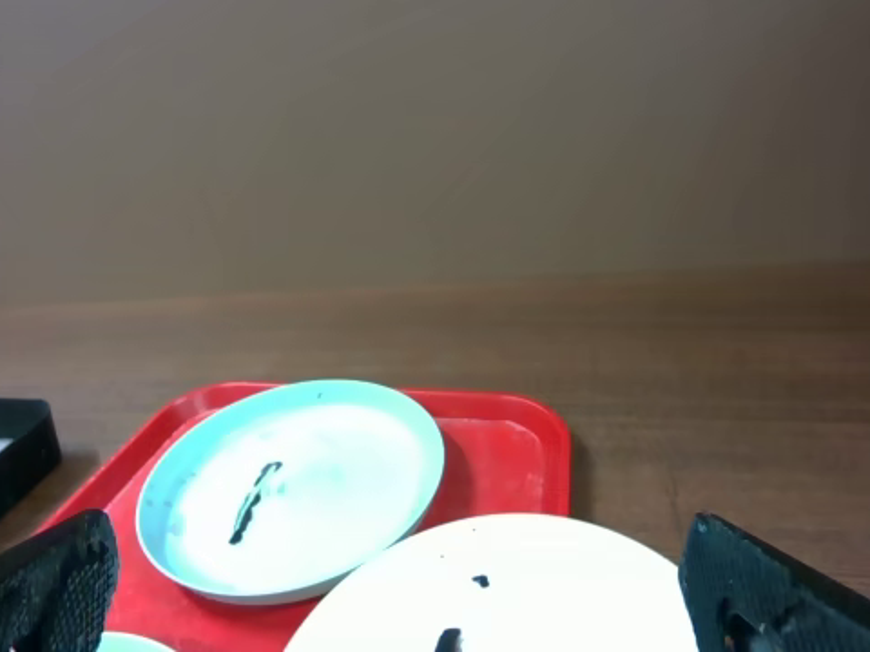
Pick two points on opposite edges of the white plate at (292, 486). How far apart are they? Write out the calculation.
Actual span ≈ 18.6 cm
Edges: (166, 574), (414, 401)
Apparent span = √((414 − 166)² + (574 − 401)²) = 302 px
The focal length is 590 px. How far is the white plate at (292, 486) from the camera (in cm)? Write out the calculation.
Depth = focal length × actual span / apparent span = 590 × 18.6 / 302 = 36.3 cm
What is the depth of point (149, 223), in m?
0.652
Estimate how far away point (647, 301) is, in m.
0.540
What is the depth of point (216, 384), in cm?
47.1
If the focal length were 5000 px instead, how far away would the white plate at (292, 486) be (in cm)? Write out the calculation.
Depth = focal length × actual span / apparent span = 5000 × 18.6 / 302 = 307.9 cm
